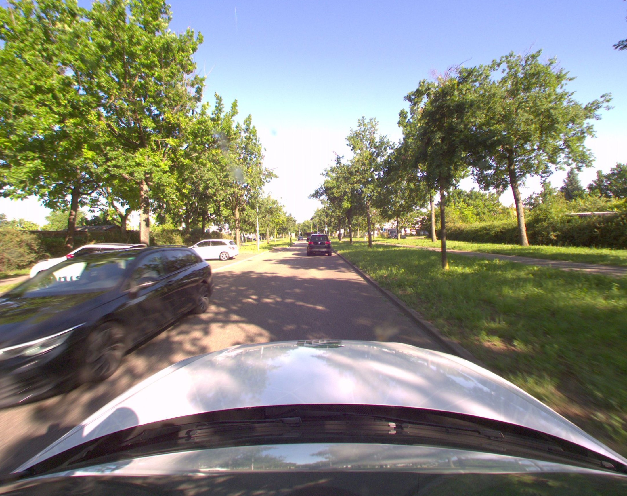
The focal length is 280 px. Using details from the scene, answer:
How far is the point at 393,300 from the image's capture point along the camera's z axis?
20.9 feet

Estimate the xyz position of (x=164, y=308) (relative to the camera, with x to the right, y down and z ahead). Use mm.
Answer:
(-2325, 930, 4417)

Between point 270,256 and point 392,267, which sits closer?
point 392,267

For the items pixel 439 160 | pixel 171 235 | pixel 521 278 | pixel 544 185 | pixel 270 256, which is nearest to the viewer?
pixel 521 278

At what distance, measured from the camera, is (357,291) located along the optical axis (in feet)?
25.1

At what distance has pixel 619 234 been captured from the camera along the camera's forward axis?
49.6ft

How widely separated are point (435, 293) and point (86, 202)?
2749 centimetres

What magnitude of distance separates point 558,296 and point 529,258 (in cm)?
785

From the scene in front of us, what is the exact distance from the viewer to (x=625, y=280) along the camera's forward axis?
19.3ft

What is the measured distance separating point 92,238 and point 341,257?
58.6ft

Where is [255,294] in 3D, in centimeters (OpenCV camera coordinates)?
(-157, 122, 756)

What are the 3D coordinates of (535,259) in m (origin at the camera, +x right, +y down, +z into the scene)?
(8.79, 0.45, 11.01)

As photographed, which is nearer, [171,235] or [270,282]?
[270,282]

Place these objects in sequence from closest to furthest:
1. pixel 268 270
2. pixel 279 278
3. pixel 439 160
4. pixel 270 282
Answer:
pixel 439 160, pixel 270 282, pixel 279 278, pixel 268 270

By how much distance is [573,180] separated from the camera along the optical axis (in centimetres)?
6826

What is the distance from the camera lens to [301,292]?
7.76 m

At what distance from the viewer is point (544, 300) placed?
15.9 feet

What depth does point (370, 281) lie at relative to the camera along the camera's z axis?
9.00m

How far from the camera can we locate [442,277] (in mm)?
7805

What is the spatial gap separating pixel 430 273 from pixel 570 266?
3485 millimetres

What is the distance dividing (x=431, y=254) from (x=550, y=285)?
8200mm

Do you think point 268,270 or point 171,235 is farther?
point 171,235

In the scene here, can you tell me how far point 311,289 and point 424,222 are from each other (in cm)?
4761
